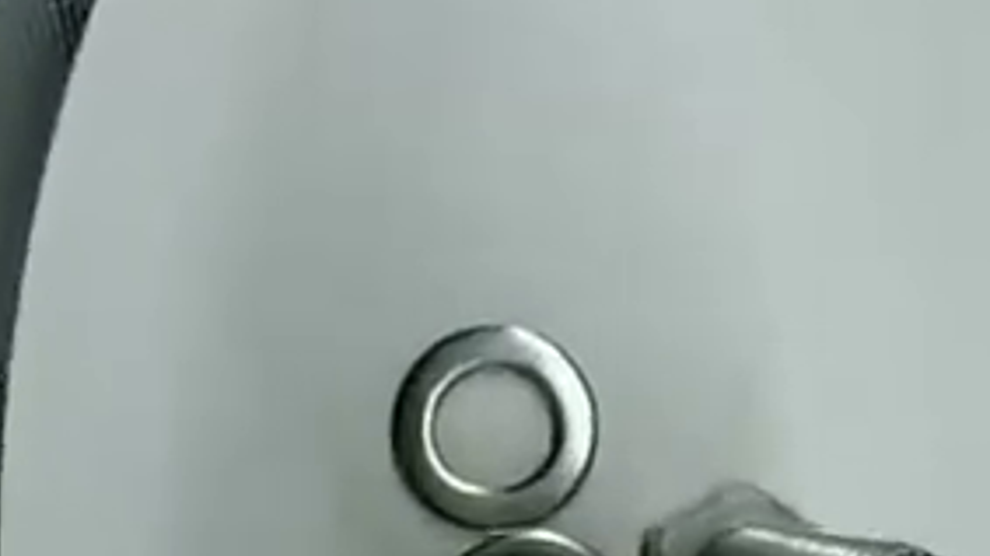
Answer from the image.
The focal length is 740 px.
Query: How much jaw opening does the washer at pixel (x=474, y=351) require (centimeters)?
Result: 3.7 cm
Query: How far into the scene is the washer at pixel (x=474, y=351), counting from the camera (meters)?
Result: 0.136 m
